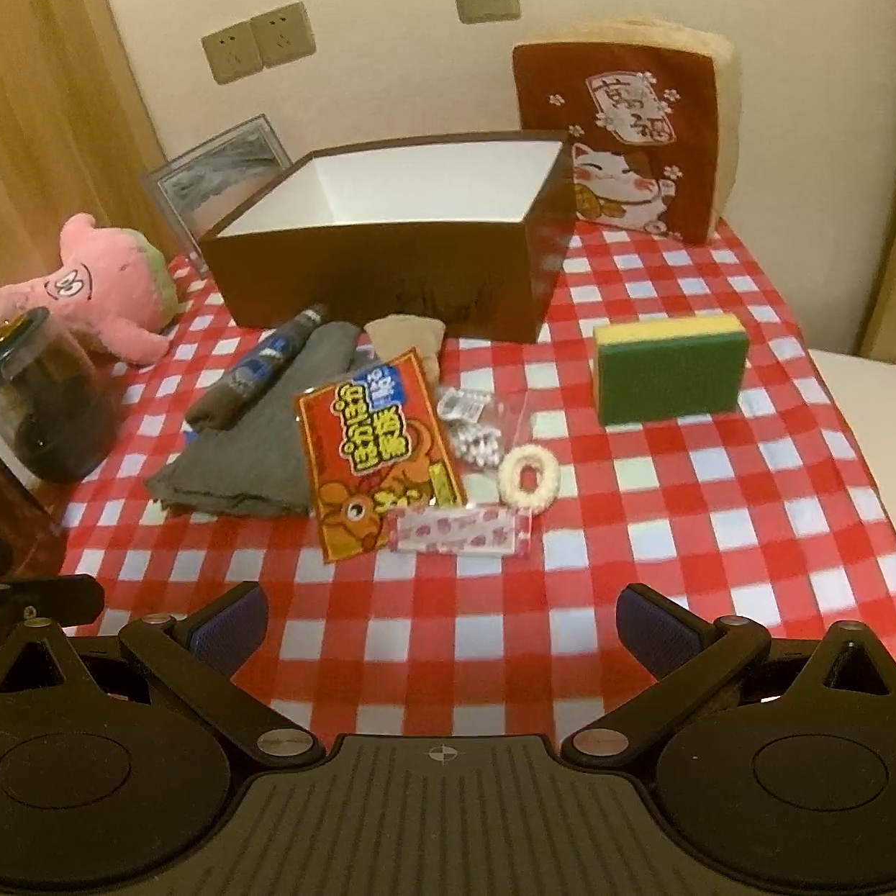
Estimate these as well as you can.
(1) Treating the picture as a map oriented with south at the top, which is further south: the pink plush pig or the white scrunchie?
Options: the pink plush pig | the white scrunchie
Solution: the pink plush pig
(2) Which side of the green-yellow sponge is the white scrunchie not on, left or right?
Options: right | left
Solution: right
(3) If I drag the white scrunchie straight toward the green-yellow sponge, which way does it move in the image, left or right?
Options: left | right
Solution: right
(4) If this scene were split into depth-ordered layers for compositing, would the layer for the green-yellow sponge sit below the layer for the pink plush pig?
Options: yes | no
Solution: no
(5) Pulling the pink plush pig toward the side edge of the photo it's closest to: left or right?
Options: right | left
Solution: left
